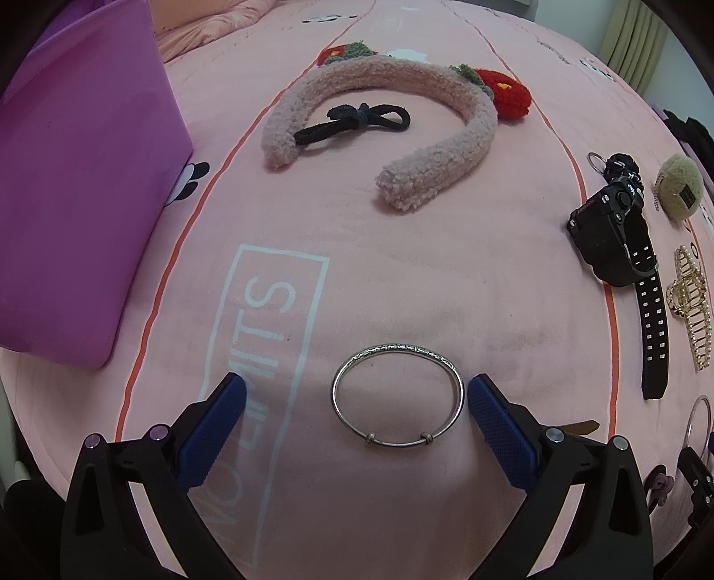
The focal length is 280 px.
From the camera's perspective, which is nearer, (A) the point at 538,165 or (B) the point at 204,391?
(B) the point at 204,391

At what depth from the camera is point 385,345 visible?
10.8 centimetres

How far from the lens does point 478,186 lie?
13.6 cm

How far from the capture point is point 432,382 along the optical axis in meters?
0.101

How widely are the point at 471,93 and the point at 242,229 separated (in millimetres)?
179

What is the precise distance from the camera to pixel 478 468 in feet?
0.283

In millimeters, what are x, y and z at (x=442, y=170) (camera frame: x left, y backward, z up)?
(-42, -120, 63)

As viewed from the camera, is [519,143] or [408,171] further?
[519,143]

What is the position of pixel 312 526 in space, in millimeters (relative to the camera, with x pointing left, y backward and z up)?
(18, -80, -91)

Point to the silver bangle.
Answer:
(397, 395)

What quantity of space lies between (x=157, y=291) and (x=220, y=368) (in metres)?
0.065

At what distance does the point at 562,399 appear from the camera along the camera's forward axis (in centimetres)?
9.2

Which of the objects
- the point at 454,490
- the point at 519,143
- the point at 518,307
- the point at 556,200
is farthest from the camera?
the point at 519,143

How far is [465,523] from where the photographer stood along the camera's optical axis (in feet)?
0.253

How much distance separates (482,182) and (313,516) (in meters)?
0.187

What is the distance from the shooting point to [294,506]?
0.084 metres

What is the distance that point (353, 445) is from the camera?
9.4cm

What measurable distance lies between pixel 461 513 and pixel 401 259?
0.375 feet
